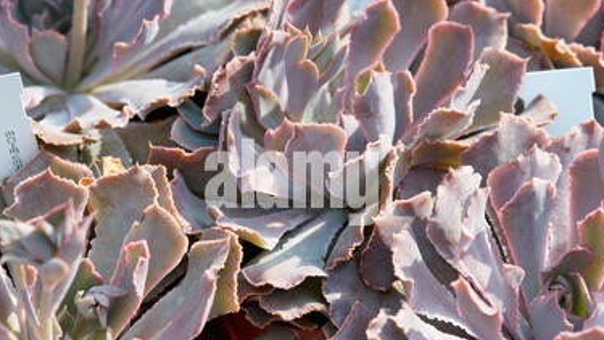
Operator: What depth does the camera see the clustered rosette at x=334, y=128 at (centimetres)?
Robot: Relative to the camera, the clustered rosette at x=334, y=128 sits at a depth of 51.7 cm.
